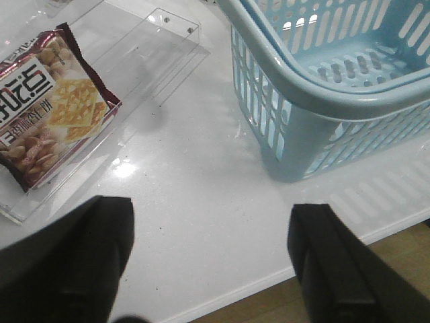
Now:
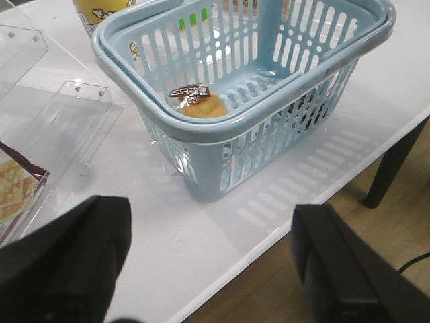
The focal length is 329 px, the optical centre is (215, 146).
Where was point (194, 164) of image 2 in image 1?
[288, 136]
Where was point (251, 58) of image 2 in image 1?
[372, 27]
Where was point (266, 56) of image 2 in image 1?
[391, 29]
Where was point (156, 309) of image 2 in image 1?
[204, 282]
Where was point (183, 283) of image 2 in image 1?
[238, 263]
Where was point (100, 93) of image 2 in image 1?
[189, 30]
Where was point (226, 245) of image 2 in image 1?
hidden
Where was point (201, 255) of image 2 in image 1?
[265, 239]
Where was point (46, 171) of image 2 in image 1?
[119, 101]
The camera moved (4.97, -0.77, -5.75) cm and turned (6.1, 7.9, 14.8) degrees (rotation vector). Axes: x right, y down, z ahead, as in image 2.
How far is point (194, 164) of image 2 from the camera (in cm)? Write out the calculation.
In image 1: (288, 136)
Lens distortion: small
Without the rotation = (288, 136) rotated by (-6.1, -7.9, -14.8) degrees = (242, 158)
Disparity in x = 242 - 194 = 48 px
Pixels from centre = 242 - 215 = 27 px
Depth = (focal length * move right - pixels from centre * move ahead) / disparity = (329 * 4.97 - 27 * (-5.75)) / 48 = (1635.13 - (-155.25)) / 48 = 1790.38 / 48 = 37.3 cm
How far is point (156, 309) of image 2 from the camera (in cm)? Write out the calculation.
In image 1: (204, 282)
Lens distortion: small
Without the rotation = (204, 282) rotated by (-6.1, -7.9, -14.8) degrees = (199, 330)
Disparity in x = 199 - 156 = 43 px
Pixels from centre = 199 - 215 = -16 px
Depth = (focal length * move right - pixels from centre * move ahead) / disparity = (329 * 4.97 - (-16) * (-5.75)) / 43 = (1635.13 - 92) / 43 = 1543.13 / 43 = 35.9 cm
